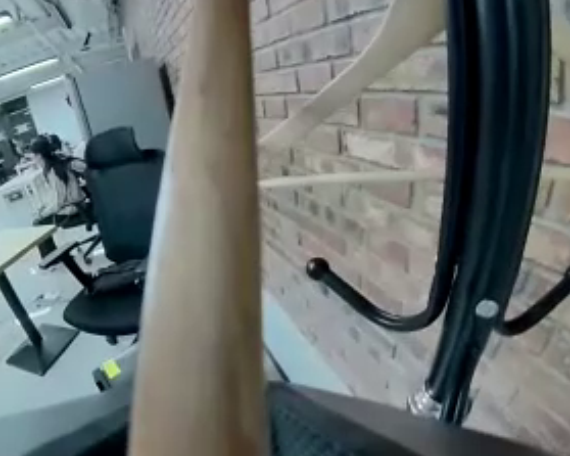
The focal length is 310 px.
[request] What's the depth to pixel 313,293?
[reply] 89 centimeters from the camera.
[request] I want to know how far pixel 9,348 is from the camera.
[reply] Depth: 147 centimeters.
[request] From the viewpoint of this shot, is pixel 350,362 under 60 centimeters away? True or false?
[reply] False.
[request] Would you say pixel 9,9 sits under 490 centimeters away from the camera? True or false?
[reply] True.
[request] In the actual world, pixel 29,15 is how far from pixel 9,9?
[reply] Just about 66 centimeters.
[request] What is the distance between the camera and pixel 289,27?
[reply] I'd estimate 55 centimeters.
